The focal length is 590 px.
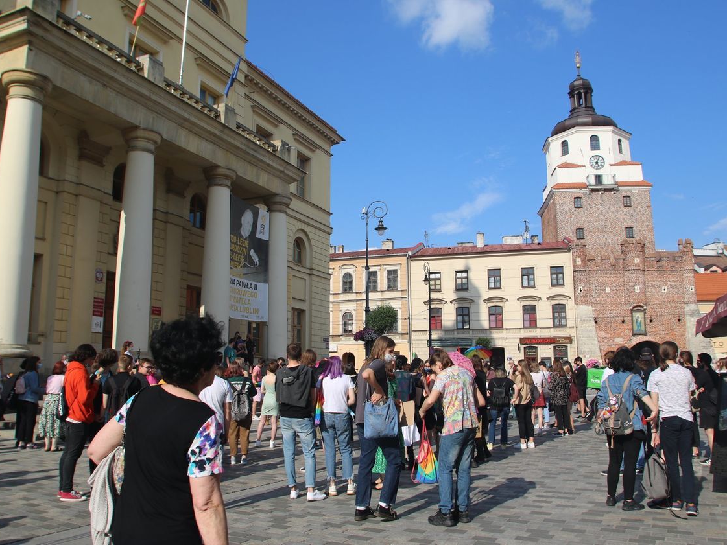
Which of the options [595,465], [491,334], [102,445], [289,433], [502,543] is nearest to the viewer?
[102,445]

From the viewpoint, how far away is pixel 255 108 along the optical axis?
27.4 metres

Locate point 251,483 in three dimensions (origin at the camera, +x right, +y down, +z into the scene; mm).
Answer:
(-1642, 3084, 8633)

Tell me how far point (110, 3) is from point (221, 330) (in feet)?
67.9

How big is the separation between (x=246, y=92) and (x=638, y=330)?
42751 mm

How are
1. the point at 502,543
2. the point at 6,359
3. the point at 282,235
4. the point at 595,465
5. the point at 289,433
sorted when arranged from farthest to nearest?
the point at 282,235, the point at 6,359, the point at 595,465, the point at 289,433, the point at 502,543

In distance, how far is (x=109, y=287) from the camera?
1906 centimetres

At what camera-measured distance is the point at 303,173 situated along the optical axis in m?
25.7

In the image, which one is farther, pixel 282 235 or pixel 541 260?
pixel 541 260

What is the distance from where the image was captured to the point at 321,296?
31.0 m

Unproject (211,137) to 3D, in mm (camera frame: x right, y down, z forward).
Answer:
(-5150, -4577, 19921)

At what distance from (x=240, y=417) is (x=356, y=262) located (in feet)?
159

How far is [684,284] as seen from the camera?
177 feet

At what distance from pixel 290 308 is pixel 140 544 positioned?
85.7 ft

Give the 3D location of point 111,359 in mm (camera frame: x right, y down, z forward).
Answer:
(-3238, 1115, 7556)

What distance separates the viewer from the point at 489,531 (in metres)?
6.04

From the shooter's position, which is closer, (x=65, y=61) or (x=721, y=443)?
(x=721, y=443)

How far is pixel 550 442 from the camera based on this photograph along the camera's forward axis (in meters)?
13.9

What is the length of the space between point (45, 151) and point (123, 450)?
56.8 ft

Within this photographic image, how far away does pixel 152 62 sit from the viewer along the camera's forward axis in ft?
57.6

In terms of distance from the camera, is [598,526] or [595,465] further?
[595,465]

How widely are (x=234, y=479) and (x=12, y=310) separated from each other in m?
7.72

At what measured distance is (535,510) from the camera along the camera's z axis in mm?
6965
